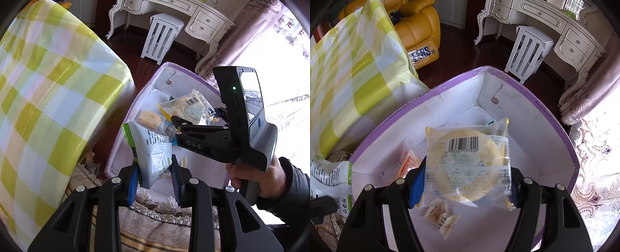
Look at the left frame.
From the camera's viewpoint, is the spot at pixel (85, 72) closer in than the fringed rug at (155, 219)?
[A] No
[B] Yes
[A]
Estimate depth: the spot at pixel (67, 142).
[A] 12.7 cm
[B] 19.7 cm
[A]
whether the spot at pixel (96, 99) is farther from the viewer than the spot at pixel (193, 38)
[A] No
[B] Yes
[A]
